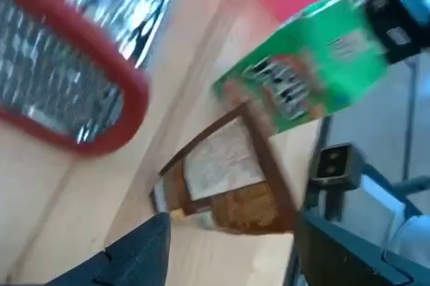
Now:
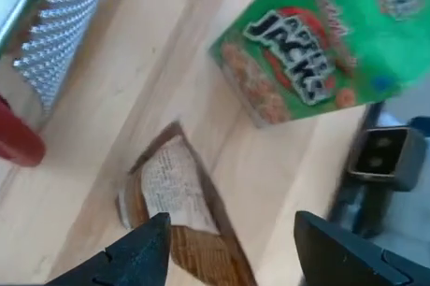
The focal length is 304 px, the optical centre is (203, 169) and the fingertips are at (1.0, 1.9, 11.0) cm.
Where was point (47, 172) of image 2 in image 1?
[99, 169]
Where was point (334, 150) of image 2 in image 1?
[299, 163]
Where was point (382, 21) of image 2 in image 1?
[339, 63]
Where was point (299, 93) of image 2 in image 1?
[282, 113]
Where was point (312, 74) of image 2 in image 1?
[293, 98]
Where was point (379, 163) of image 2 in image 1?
[333, 169]
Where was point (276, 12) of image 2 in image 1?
[270, 58]
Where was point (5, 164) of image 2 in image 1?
[66, 161]
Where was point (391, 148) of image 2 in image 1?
[339, 158]
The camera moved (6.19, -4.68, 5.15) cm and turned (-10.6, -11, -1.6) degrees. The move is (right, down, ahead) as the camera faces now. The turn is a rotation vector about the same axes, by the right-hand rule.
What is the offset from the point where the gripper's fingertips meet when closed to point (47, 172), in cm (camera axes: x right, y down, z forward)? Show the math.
Match in image 1: (99, 169)
Lens distortion: small
Corrected for the turn = (99, 169) rotated by (10.6, 11, 1.6) degrees = (161, 111)
Shift in x = 161 - 47 = 114 px
Pixels from centre = 161 - 203 = -42 px
Depth = (focal length · move right - pixels from centre · move ahead) / shift = (304 · 6.19 - (-42) · 5.15) / 114 = (1881.76 - (-216.3)) / 114 = 2098.06 / 114 = 18.4 cm
Right of the camera ≈ -9.6 cm
Down from the camera ≈ 0.2 cm
From the fingertips = (right, down, depth) - fingertips = (-9.6, 0.2, 18.4) - (1.0, 1.9, 11.0) = (-10.6, -1.7, 7.4) cm
Between the fingers? no
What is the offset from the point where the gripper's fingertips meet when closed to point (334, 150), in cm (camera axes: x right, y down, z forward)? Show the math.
Match in image 1: (299, 163)
Lens distortion: small
Corrected for the turn = (299, 163) rotated by (10.6, 11, 1.6) degrees = (372, 107)
Shift in y = 107 - 150 = -43 px
Pixels from centre = 107 - 169 = -62 px
Depth = (focal length · move down - pixels from centre · move ahead) / shift = (304 · (-4.68) - (-62) · 5.15) / (-43) = (-1422.72 - (-319.3)) / (-43) = -1103.42 / (-43) = 25.7 cm
Right of the camera = (x - centre x) · depth / focal length = (334 - 203) · 25.7 / 304 = 11.1 cm
Down from the camera = (y - centre y) · depth / focal length = (150 - 169) · 25.7 / 304 = -1.6 cm
From the fingertips = (right, down, depth) - fingertips = (11.1, -1.6, 25.7) - (1.0, 1.9, 11.0) = (10.1, -3.5, 14.7) cm
Between the fingers? no
